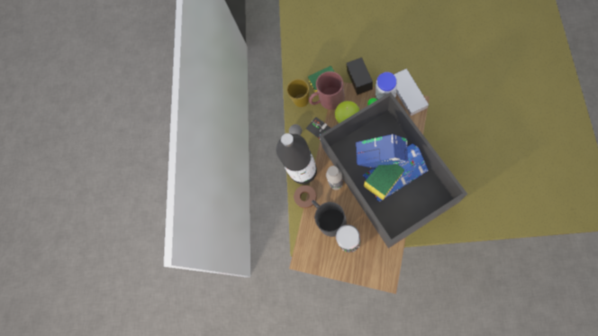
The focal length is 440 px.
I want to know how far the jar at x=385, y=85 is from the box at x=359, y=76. around 0.12 m
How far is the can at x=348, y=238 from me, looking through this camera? around 1.22 m
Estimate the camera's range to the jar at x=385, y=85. around 1.33 m
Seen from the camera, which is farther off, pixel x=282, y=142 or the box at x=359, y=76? the box at x=359, y=76
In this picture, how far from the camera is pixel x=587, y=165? around 1.29 m
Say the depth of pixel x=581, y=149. around 1.30 m
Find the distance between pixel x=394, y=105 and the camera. around 1.33 m
